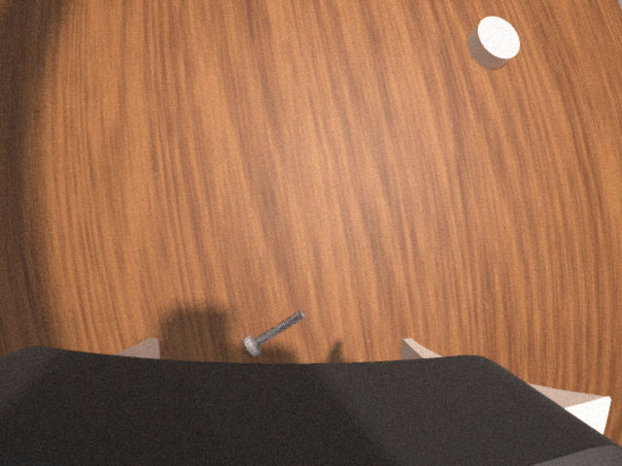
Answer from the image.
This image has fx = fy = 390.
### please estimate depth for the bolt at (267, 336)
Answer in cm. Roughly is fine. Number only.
25

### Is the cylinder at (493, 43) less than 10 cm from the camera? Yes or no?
No

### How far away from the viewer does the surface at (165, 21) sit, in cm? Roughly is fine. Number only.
25

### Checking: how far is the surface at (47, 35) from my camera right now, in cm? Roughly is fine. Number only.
25

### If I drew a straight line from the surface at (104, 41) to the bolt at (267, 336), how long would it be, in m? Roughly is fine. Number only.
0.26

